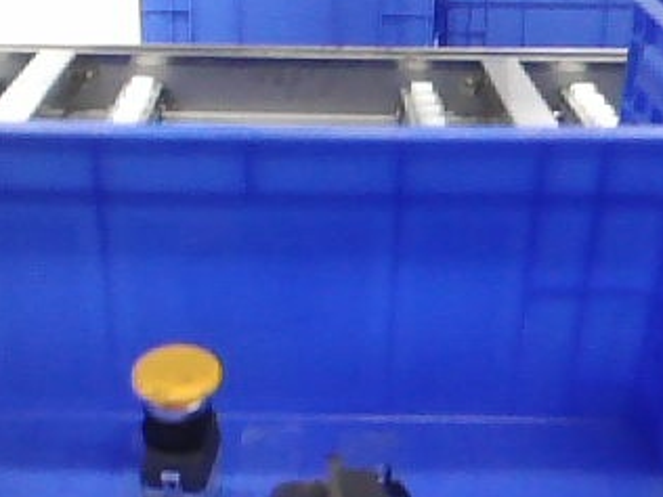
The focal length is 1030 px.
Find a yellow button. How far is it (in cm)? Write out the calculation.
Location: (177, 378)
Opposite edges: (133, 377), (221, 377)
Apparent span = 221 - 133 = 88 px
Real span: about 3.7 cm
Distance from the camera = focal length * real span / apparent span = 1030 * 3.7 / 88 = 43.3 cm
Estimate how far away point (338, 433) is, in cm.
52.6
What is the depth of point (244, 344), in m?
0.51
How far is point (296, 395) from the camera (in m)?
0.53
